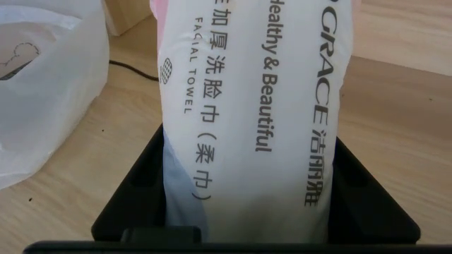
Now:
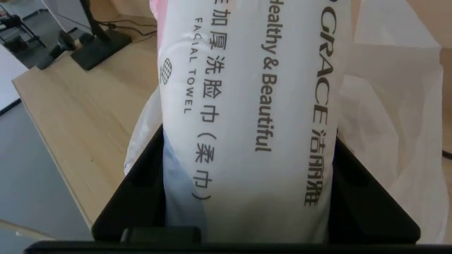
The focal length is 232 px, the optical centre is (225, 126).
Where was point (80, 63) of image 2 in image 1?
out of view
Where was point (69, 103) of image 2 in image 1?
out of view
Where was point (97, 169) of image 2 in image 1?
out of view
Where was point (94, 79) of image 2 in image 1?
out of view
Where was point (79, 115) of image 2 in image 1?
out of view
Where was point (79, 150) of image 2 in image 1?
out of view
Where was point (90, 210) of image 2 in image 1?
out of view
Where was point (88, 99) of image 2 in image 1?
out of view
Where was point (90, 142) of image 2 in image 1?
out of view
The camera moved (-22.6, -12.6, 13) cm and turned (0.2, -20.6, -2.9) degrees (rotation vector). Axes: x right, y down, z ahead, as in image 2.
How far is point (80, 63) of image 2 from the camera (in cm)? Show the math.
Match in image 1: out of view, so can't triangulate
Depth by eye ≈ 67.4 cm
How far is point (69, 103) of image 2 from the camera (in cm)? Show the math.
Match in image 1: out of view, so can't triangulate
Depth by eye ≈ 55.2 cm
